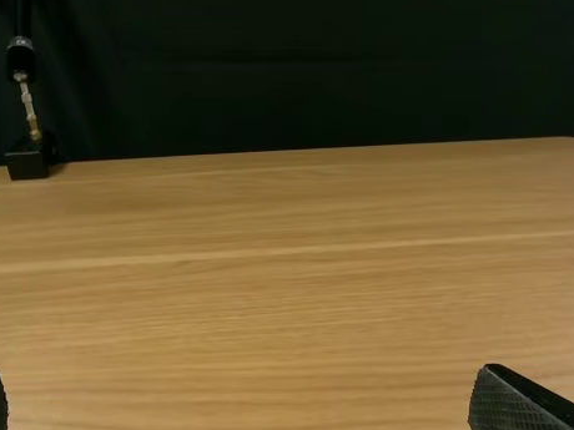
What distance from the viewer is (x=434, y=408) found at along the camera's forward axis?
11.43 inches

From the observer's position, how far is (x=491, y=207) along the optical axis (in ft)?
1.665

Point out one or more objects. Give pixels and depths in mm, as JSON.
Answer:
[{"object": "stand", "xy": [28, 160], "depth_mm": 544}]

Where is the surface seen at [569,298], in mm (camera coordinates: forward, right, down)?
(383, 210, 63)

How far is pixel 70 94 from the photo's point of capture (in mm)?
677

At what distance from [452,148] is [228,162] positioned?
0.287 meters

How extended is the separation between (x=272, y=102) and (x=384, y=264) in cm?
37.8

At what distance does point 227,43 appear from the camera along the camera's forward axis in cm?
66.9

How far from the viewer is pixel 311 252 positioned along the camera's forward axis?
42.9cm

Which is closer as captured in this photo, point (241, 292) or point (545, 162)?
point (241, 292)

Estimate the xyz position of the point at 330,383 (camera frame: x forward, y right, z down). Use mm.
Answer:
(303, 26, 104)

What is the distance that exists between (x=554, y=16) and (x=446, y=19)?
0.489 feet

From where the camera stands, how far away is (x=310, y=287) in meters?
0.385

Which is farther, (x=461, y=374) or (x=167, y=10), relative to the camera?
(x=167, y=10)

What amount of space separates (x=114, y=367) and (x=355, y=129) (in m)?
0.542

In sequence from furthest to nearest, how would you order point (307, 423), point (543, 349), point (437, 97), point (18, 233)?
point (437, 97) → point (18, 233) → point (543, 349) → point (307, 423)

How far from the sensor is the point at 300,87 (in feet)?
2.328

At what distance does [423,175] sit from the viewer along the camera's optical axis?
22.57 inches
